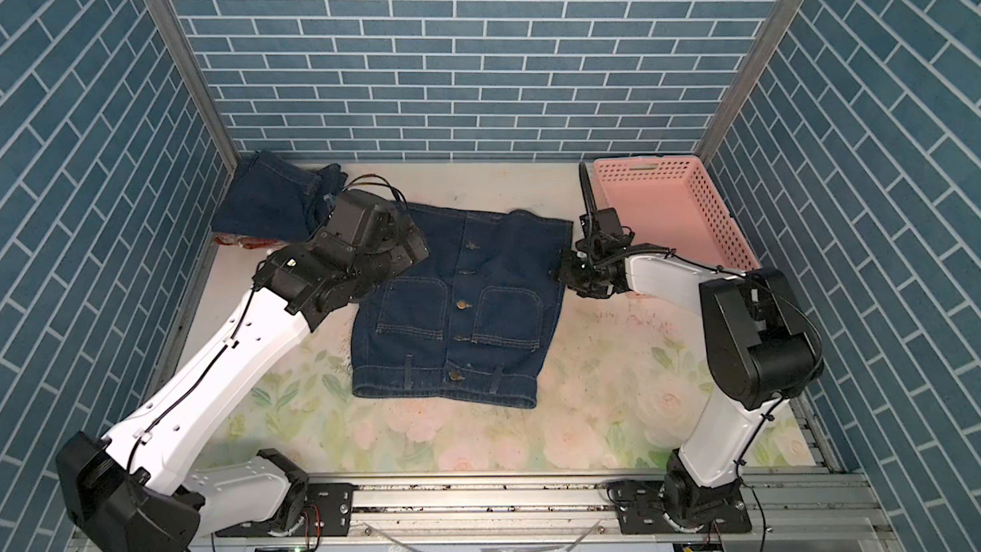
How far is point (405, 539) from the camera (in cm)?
73.3
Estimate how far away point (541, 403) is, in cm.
86.0
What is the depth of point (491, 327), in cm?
94.2
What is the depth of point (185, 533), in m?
0.441
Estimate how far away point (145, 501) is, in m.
0.372
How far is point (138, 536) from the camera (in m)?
0.383
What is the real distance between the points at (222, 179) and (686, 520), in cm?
116.5
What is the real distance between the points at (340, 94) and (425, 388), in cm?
66.6
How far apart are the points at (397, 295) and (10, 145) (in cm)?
63.6
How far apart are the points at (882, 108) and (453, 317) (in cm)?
78.5
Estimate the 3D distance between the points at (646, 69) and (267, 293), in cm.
93.2
